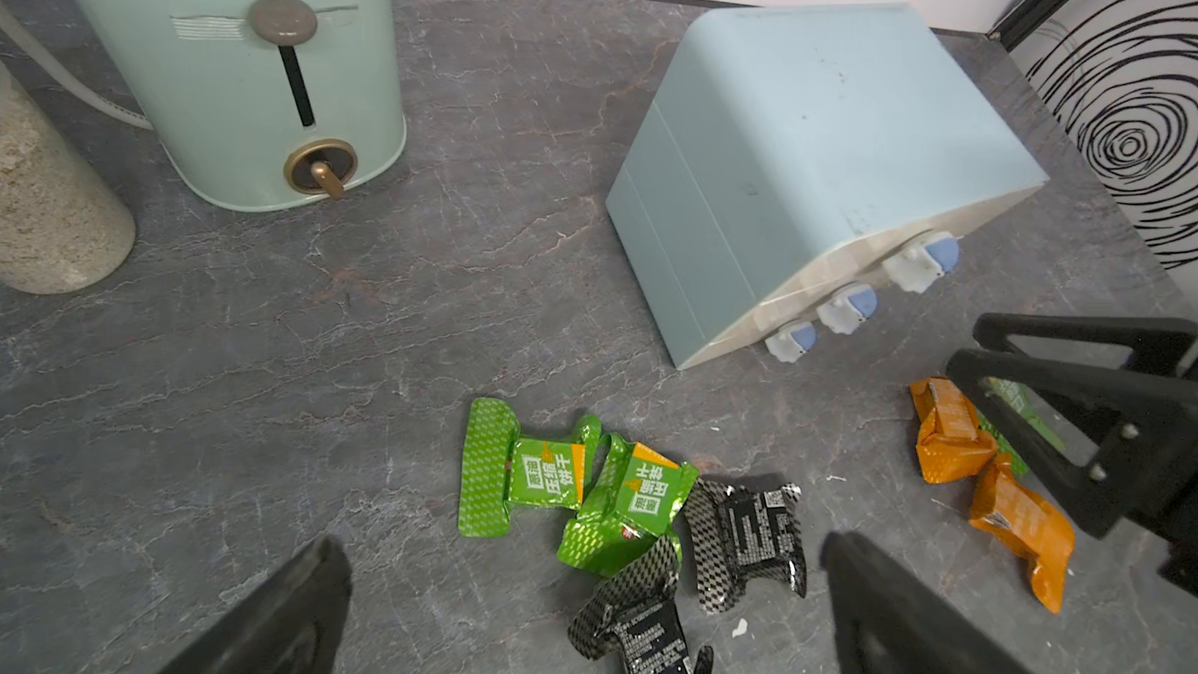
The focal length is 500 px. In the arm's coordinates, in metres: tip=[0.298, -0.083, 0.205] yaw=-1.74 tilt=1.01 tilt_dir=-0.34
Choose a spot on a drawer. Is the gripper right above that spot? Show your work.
Drawer: pixel (817, 132)
Where the gripper would land: (485, 566)
Offset right in the picture ≈ 0.119 m
Offset up in the picture ≈ 0.162 m
Picture right, in the arm's axes = (cos(yaw), sin(yaw)) = (cos(-1.74), sin(-1.74)) = (-0.168, -0.986)
Picture up, in the arm's axes = (-sin(yaw), cos(yaw)) = (0.986, -0.168)
Move = offset right · picture right + offset up · picture up = 0.119 · (-0.168, -0.986) + 0.162 · (0.986, -0.168) = (0.140, -0.145) m
New position = tip + move = (0.298, -0.083) + (0.140, -0.145) = (0.438, -0.228) m
Distance to move = √(0.140² + (-0.145)²) = 0.202 m
Lined up (within 0.02 m)? 0.202 ≥ 0.02, so no
